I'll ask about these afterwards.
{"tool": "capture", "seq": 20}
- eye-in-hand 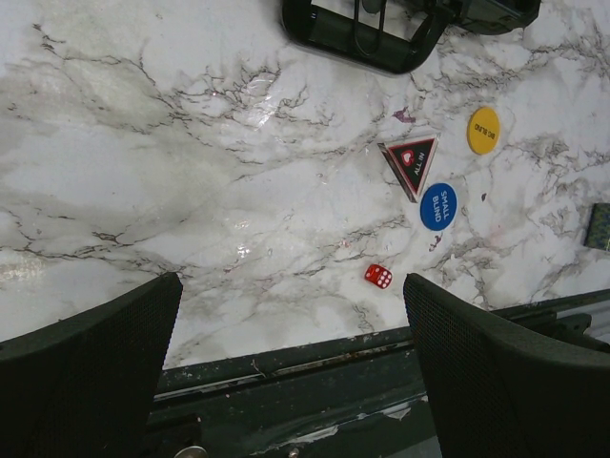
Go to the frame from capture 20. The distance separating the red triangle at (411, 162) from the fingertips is 0.24 metres.
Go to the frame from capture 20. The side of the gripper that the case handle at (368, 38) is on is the right.
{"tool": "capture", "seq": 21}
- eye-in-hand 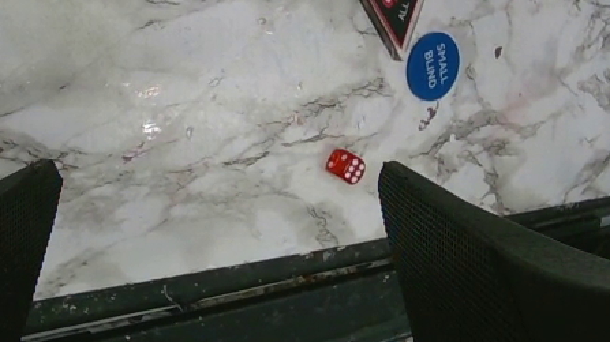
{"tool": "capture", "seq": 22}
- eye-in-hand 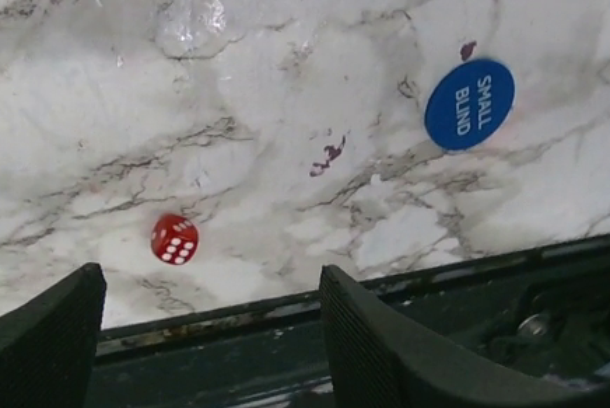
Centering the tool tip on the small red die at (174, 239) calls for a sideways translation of 0.02 metres to the left.
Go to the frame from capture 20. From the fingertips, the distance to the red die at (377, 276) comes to 0.20 metres.
